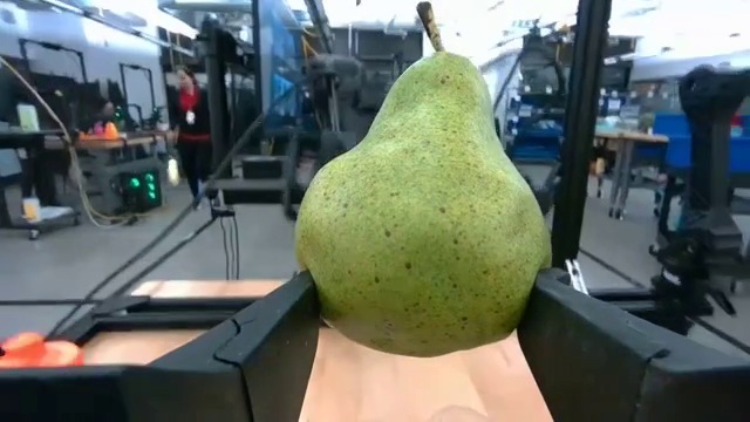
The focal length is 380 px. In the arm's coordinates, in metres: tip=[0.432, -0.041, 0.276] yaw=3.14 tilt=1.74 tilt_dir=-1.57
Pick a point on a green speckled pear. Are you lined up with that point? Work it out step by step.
Green speckled pear: at (422, 199)
Where the gripper would land if lowered vertically: (413, 280)
Offset right in the image ≈ 0.000 m
Offset up in the image ≈ -0.017 m (as if seen from straight overhead; perspective puts the point's pixel above the landing spot)
Image right, in the arm's axes = (cos(yaw), sin(yaw)) = (cos(3.14), sin(3.14)) = (-1.000, 0.002)
Image up, in the arm's axes = (-sin(yaw), cos(yaw)) = (-0.002, -1.000)
Move = offset right * image right + offset up * image up = 0.000 * (-1.000, 0.002) + (-0.017) * (-0.002, -1.000) = (0.000, 0.017) m
Target = tip + move = (0.432, -0.041) + (0.000, 0.017) = (0.432, -0.024) m
Distance to move = sqrt(0.000^2 + 0.017^2) = 0.017 m
Lined up (within 0.02 m)? 0.017 < 0.02, so yes
